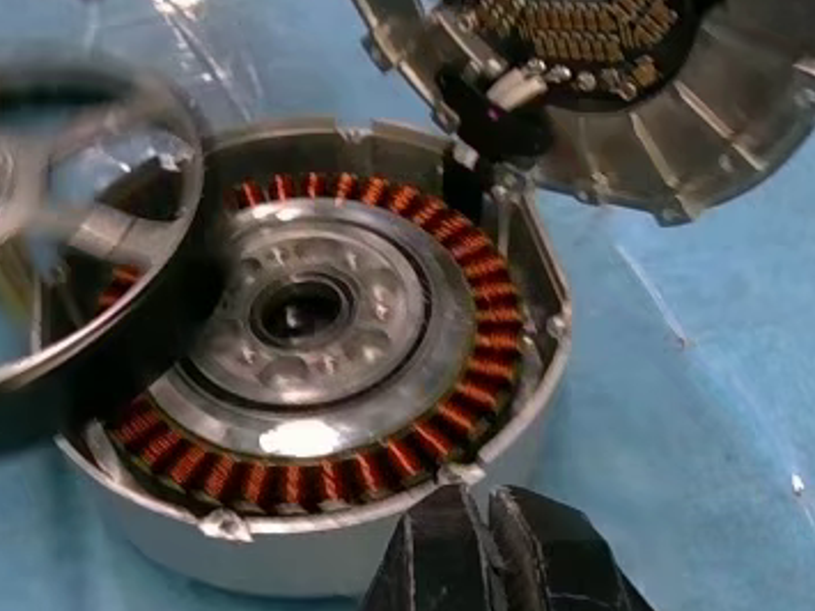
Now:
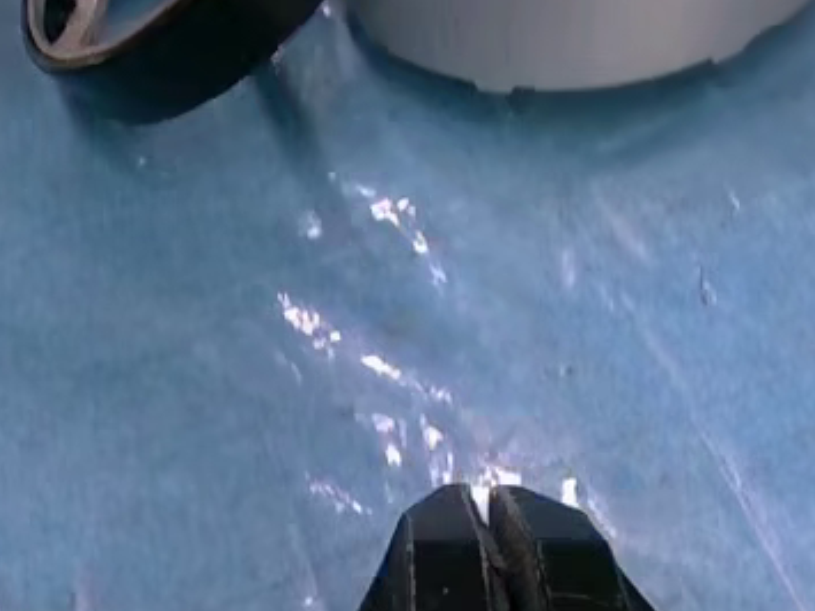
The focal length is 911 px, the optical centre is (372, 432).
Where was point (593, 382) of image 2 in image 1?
out of view
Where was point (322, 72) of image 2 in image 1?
[41, 520]
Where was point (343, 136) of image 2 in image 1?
[42, 597]
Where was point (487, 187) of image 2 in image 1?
out of view
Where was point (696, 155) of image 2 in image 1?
out of view
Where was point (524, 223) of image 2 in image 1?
out of view
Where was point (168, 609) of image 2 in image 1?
out of view
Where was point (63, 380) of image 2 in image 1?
out of view
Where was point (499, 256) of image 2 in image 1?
out of view
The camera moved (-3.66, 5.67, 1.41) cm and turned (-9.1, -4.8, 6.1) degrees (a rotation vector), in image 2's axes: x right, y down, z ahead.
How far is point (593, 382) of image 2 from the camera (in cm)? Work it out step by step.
Match in image 1: out of view, so can't triangulate
Estimated depth ≈ 12.4 cm
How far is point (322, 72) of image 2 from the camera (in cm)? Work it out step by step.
Match in image 1: (41, 520)
Lens distortion: small
With the camera's turn undone = (41, 520) rotated by (9.1, 4.8, -6.1) degrees = (130, 404)
Disparity in y = 404 − 72 = 332 px
Pixels from centre = 404 − 432 = -28 px
Depth = (focal length × move down − pixels from centre × move ahead) / disparity = (911 × 5.67 − (-28) × 1.41) / 332 = (5165.37 − (-39.48)) / 332 = 5204.85 / 332 = 15.7 cm
